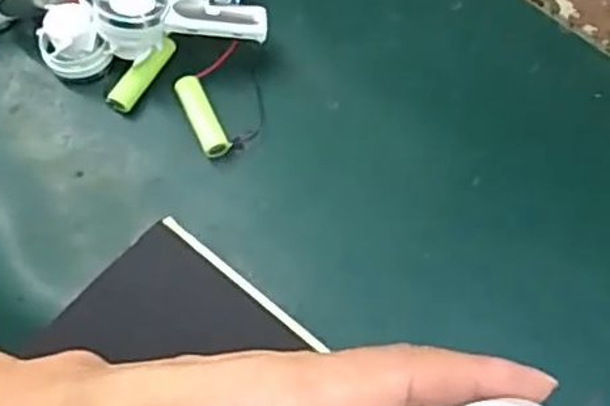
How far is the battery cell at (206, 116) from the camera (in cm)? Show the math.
Opposite edges: (181, 77), (222, 157)
Real size ≈ 5.1 cm
Size in pixels = √((222 − 181)² + (157 − 77)²) = 90 px
Focal length ≈ 740 px
Depth = focal length × real size ÷ size in pixels = 740 × 5.1 ÷ 90 = 41.9 cm
